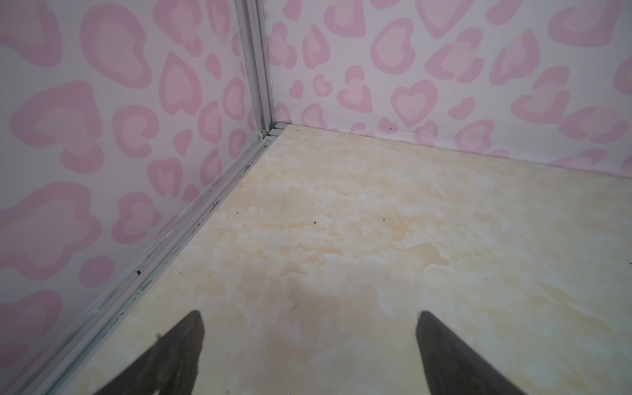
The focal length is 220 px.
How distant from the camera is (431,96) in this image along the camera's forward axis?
1.233 feet

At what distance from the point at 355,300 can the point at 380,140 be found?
286 millimetres

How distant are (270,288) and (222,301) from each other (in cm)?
4.6

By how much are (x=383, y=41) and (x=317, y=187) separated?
24.6cm

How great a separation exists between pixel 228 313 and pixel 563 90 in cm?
51.2

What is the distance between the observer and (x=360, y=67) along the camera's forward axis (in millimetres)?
388

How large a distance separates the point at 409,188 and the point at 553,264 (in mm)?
160

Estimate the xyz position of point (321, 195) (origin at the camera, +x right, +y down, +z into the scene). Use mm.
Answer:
(18, -2, 312)

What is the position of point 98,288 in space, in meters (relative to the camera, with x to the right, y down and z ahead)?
(-0.247, 0.101, 0.260)

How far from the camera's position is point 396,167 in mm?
350

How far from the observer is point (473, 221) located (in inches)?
10.73

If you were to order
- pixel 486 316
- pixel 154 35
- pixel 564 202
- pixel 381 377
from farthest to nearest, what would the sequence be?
1. pixel 564 202
2. pixel 154 35
3. pixel 486 316
4. pixel 381 377

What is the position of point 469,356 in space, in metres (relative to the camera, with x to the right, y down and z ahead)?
(0.049, 0.045, 0.067)

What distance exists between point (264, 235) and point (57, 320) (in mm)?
223

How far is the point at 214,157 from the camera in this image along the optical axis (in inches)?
15.76

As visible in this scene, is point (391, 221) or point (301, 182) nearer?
point (391, 221)

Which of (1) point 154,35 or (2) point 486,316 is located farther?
(1) point 154,35

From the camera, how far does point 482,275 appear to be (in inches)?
8.81

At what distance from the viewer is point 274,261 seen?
0.790 feet

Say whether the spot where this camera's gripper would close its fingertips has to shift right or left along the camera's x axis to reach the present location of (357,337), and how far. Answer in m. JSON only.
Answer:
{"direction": "right", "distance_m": 0.043}

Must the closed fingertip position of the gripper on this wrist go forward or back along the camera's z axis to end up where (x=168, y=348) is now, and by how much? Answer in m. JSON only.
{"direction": "back", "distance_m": 0.021}

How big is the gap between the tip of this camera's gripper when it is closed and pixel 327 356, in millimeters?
112

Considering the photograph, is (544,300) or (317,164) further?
(317,164)

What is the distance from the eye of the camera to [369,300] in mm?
210

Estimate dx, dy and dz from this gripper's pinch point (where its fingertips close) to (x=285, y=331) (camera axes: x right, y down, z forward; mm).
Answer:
(-19, 59, 99)

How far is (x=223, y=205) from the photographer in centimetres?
30.2

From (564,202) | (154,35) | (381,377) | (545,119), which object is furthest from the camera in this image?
(545,119)
